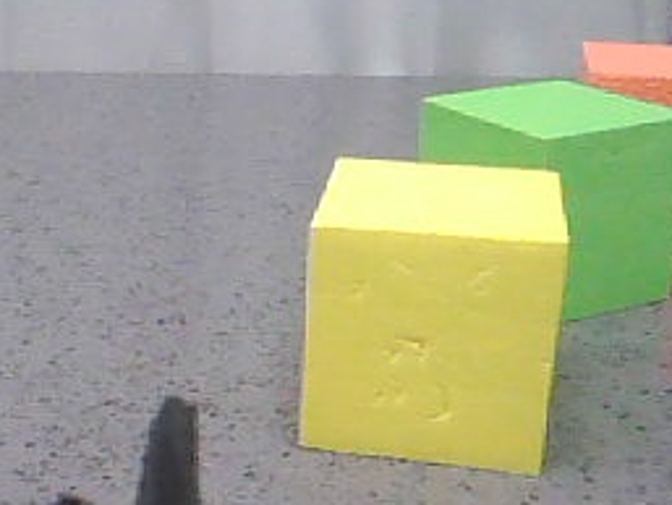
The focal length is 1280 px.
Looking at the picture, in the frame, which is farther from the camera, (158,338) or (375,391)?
(158,338)

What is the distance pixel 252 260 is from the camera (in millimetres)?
466

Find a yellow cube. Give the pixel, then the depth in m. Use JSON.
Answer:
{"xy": [437, 312], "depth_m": 0.317}

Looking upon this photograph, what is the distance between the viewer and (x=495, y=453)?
328mm

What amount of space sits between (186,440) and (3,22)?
655 millimetres

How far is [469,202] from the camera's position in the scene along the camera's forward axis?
33.2 cm

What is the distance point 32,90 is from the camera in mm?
708

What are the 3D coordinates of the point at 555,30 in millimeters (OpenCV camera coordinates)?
(122, -125, 761)

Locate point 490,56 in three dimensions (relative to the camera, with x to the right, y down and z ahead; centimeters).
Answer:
(8.7, -11.2, 76.5)

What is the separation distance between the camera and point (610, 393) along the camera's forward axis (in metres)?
0.38

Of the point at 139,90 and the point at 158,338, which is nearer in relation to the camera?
the point at 158,338

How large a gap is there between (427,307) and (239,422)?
0.07 m

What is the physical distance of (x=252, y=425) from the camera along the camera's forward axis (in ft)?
1.13

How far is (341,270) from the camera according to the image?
0.32 meters

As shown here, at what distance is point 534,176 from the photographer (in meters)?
0.36

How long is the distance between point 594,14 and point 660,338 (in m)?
0.38

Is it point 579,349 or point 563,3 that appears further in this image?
point 563,3

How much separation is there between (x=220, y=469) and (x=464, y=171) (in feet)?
0.35
